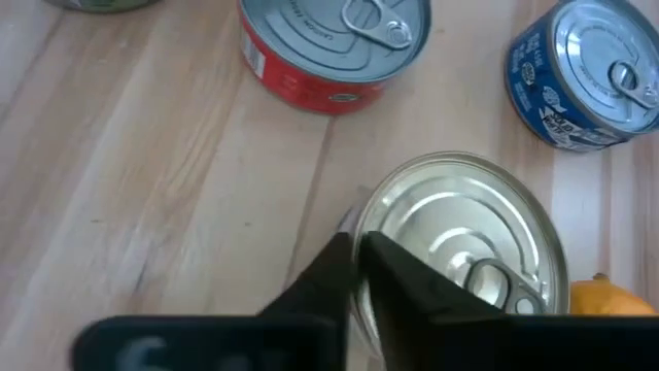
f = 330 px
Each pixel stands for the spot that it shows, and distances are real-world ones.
**Question:** How far would I have to move to get from the spot at (92, 218) to the spot at (379, 146) in a straight line?
**Answer:** 11.2 cm

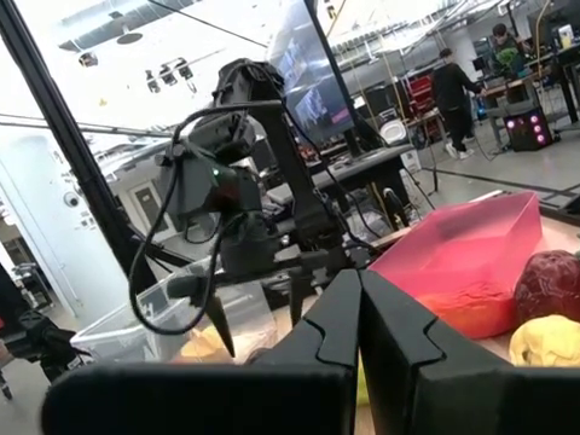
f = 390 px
**Question:** How far would I have to move to get from the spot at (7, 111) to the spot at (402, 98) in a straight line?
**Answer:** 389.1 cm

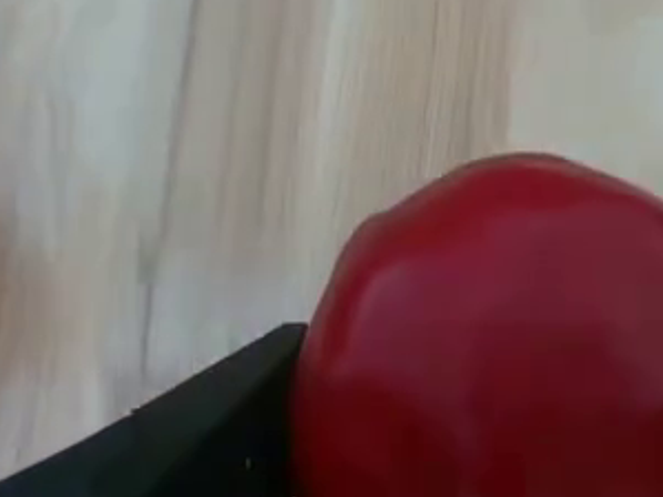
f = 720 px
**Question:** How far would I have to move to get from the spot at (366, 345) to the spot at (63, 391) in a straight line?
**Answer:** 10.8 cm

